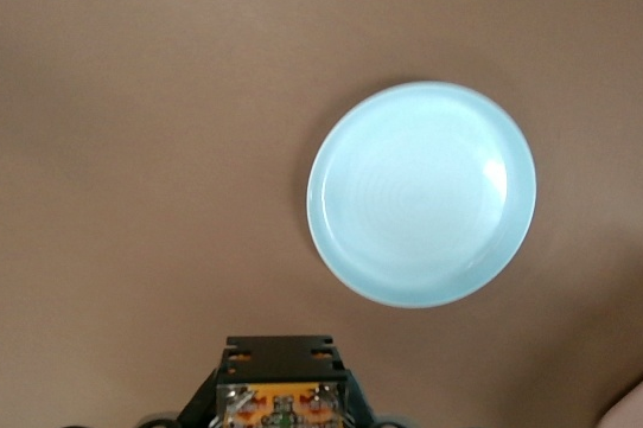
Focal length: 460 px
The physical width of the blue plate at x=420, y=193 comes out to 18.8 centimetres.
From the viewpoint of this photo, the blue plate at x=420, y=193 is 38.8 centimetres away.
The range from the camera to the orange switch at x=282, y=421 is 12.1 centimetres.
